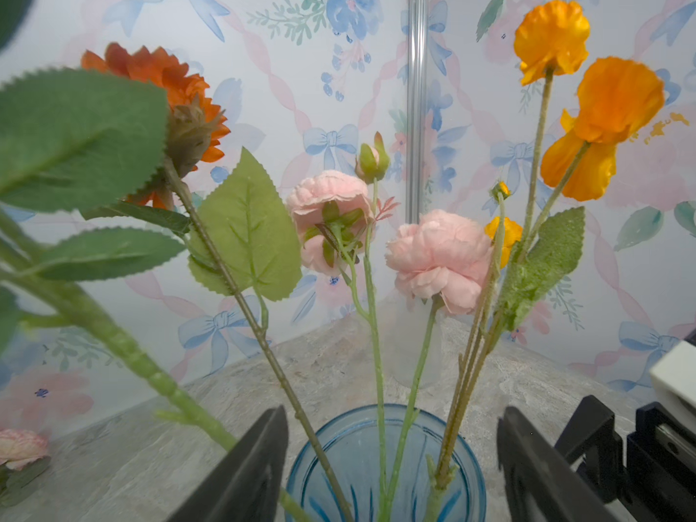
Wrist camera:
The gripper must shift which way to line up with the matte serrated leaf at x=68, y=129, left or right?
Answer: Left.
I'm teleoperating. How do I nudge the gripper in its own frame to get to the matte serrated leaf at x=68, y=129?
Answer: Left 74 millimeters, up 74 millimeters and forward 18 millimeters.
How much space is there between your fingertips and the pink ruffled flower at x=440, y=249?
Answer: 114 millimeters.
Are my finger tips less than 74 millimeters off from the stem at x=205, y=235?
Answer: No.
